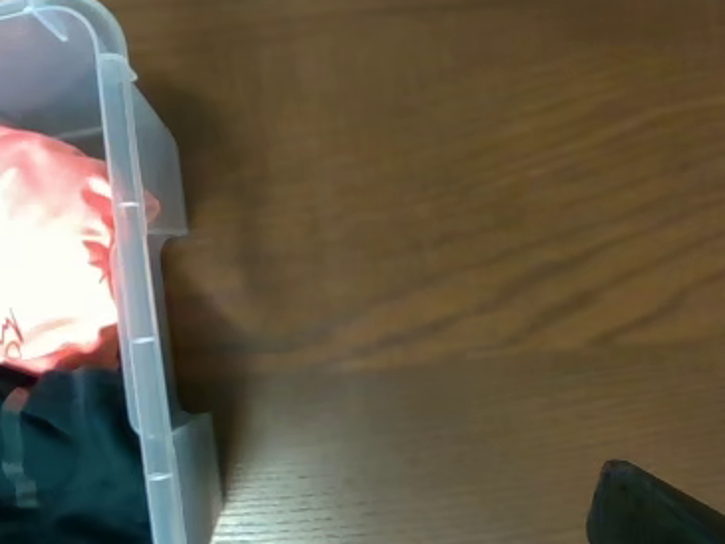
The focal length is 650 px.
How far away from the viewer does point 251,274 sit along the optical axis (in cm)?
36.4

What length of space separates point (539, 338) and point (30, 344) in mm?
273

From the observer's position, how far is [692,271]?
363 mm

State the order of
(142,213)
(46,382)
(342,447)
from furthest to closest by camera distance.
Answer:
(342,447) → (46,382) → (142,213)

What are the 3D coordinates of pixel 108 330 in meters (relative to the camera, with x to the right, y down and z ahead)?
(-0.130, 0.030, 0.316)

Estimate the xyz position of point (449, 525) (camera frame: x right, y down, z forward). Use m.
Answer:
(0.046, 0.138, 0.360)

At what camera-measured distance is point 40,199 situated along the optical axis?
0.28 meters

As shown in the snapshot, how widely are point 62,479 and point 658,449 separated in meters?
0.30

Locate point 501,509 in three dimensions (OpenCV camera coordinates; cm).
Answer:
(7.3, 12.8, 36.1)

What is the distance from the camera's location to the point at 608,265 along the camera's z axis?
36.3 cm

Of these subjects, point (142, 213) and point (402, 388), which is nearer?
point (142, 213)

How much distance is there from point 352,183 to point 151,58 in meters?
0.14

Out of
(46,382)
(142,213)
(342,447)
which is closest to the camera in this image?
(142,213)

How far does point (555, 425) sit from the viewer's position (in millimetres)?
362

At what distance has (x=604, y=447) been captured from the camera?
1.186 feet

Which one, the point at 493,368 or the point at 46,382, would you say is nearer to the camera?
the point at 46,382

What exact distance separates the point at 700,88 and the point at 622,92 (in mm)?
38

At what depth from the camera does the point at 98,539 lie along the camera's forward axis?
29.4 centimetres

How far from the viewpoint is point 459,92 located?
1.200 ft

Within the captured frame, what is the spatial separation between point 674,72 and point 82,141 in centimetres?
32.8

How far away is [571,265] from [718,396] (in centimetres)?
10.0

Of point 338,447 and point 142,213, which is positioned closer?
point 142,213

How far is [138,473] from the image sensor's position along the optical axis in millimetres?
283
